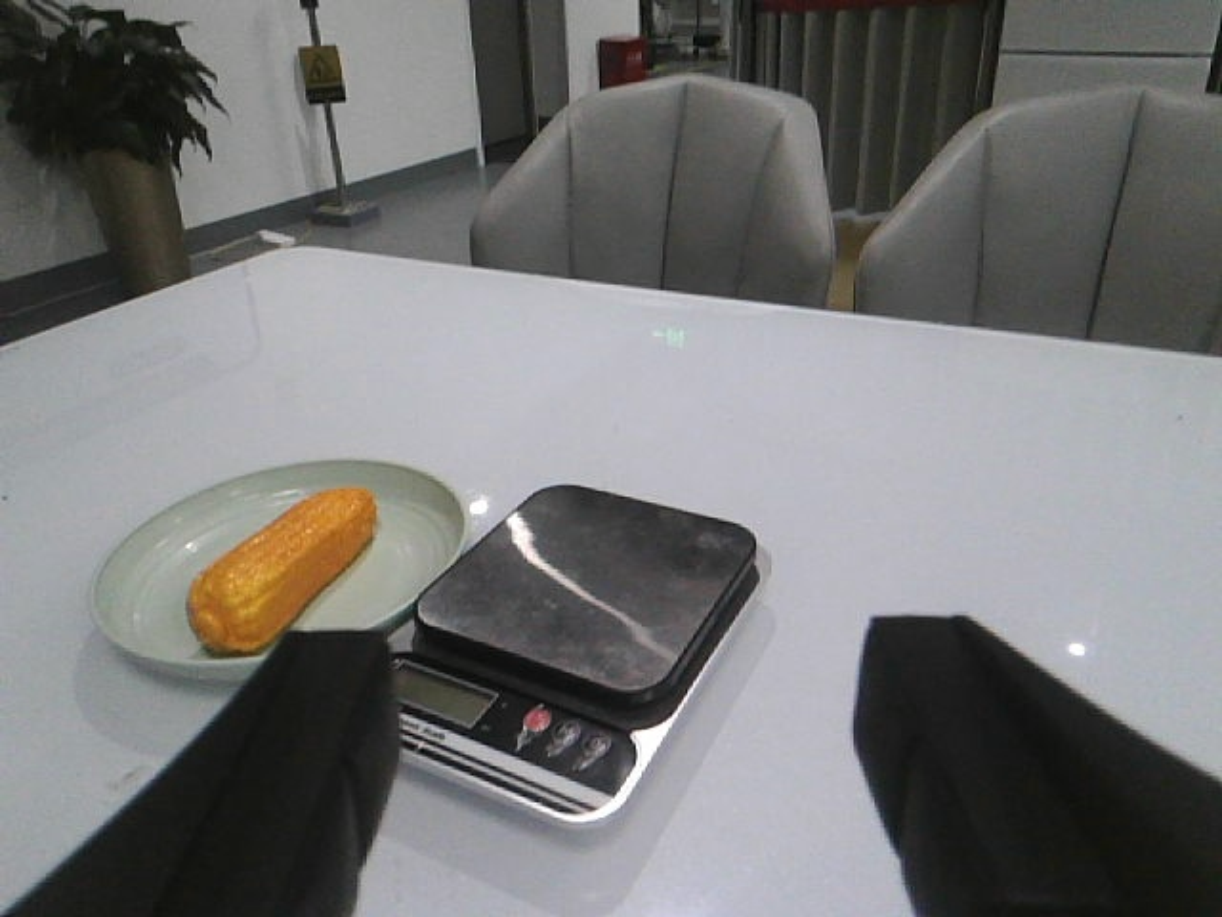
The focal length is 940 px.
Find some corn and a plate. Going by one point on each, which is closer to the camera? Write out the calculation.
Corn: at (252, 593), depth ≈ 46.3 cm
Plate: at (142, 583), depth ≈ 52.3 cm
Depths: 46.3 < 52.3
Answer: corn
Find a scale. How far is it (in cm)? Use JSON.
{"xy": [548, 660], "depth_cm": 41.0}
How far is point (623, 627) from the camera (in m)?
0.43
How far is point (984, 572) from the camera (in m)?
0.52
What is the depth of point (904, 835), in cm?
9.5
